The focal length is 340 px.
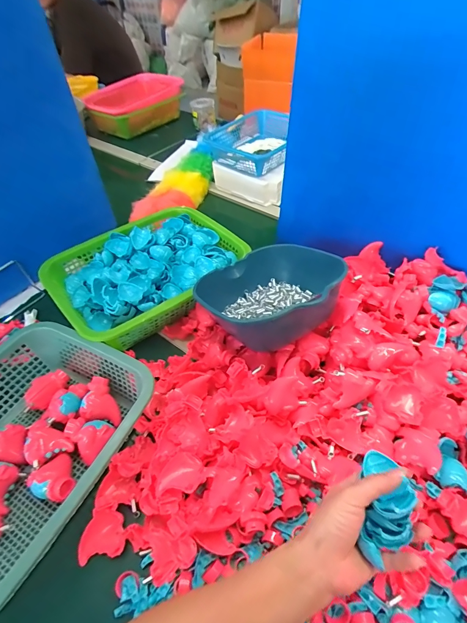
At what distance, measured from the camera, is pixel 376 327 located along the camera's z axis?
0.49 meters

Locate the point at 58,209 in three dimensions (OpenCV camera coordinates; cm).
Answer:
(-39.9, -23.3, 78.1)

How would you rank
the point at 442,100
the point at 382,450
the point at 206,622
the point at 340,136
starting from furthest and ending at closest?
the point at 340,136, the point at 442,100, the point at 382,450, the point at 206,622

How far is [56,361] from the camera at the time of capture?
0.58m

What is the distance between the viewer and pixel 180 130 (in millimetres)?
1442

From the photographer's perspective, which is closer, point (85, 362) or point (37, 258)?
point (85, 362)

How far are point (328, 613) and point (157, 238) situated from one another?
63.5 centimetres

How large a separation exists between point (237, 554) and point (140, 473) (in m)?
0.16

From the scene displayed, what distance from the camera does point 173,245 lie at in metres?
0.71

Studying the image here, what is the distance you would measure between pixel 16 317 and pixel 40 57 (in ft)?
1.47

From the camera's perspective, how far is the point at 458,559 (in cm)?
37.8

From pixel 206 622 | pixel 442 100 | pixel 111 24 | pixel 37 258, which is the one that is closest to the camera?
pixel 206 622

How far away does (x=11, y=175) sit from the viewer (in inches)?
20.13

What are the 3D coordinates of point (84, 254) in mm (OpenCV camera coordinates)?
(-303, -115, 691)

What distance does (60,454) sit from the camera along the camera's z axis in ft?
1.55

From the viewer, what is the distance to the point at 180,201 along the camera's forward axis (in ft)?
2.99

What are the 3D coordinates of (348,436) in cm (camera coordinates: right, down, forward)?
(15.4, 16.7, 45.8)

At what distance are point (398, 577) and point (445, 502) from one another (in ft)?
0.33

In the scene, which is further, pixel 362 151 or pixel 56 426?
pixel 362 151

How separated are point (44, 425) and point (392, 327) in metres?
0.54

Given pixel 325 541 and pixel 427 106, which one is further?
pixel 427 106

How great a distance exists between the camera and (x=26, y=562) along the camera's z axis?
1.149 ft

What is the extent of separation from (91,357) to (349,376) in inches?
15.32
